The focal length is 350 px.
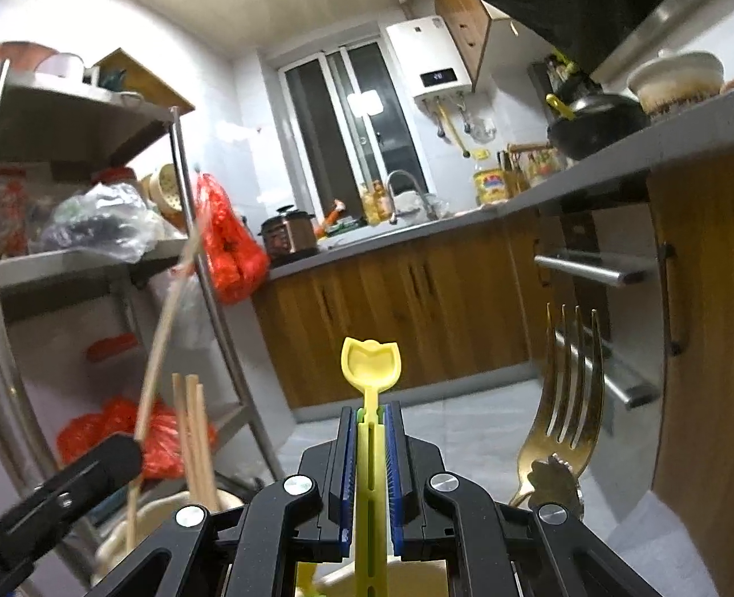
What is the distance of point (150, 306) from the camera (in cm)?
98.8

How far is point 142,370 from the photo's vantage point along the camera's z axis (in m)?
0.747

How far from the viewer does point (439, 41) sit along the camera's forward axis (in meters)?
1.627

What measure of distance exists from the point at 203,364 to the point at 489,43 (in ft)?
5.833

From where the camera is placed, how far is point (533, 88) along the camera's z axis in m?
1.503

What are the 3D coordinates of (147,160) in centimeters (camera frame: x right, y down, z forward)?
(-86.3, -56.7, 111.8)

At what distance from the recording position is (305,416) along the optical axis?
171.2cm

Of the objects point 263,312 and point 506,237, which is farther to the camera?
point 263,312

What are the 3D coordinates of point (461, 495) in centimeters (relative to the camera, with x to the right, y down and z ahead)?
(2.2, 4.5, 7.0)

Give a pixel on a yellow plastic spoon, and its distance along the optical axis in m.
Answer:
(370,362), 0.144 m

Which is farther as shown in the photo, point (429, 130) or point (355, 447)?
point (429, 130)

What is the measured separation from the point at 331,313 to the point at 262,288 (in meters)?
0.362

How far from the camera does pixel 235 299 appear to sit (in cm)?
141.8

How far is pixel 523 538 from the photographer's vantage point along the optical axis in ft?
0.193

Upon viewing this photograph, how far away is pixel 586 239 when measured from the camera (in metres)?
0.608

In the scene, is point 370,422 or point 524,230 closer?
point 370,422

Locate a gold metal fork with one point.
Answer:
[566,410]

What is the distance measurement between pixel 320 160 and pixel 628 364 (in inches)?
83.69

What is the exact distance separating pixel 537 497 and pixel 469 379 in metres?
1.530
